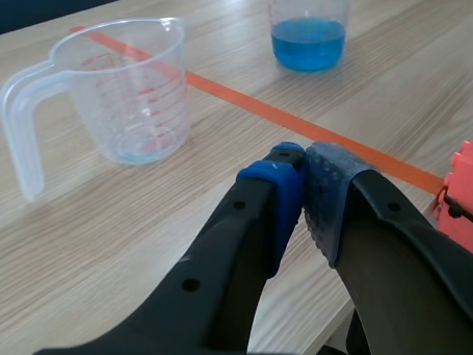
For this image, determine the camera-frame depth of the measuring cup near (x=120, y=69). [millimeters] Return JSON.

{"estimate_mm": 251}

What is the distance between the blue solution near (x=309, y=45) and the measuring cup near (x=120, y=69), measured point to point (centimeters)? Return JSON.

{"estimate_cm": 21.2}

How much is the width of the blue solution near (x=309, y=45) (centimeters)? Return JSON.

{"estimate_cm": 7.2}

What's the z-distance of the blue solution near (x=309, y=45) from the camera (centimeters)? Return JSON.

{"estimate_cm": 40.5}

